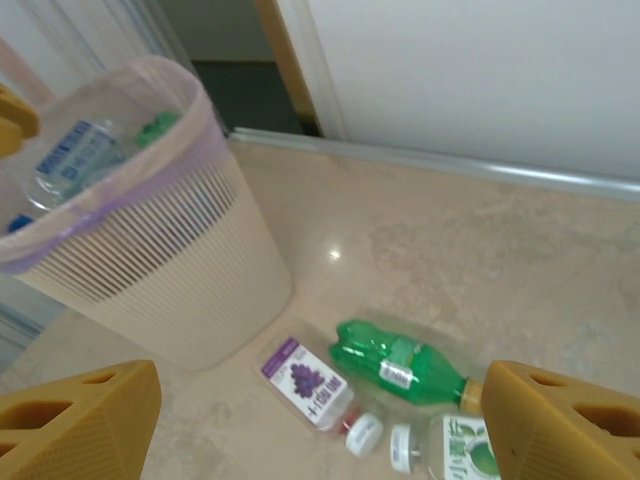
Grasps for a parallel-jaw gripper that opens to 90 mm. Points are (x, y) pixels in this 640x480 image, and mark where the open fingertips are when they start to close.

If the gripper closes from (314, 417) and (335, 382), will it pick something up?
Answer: No

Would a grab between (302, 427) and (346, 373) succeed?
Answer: Yes

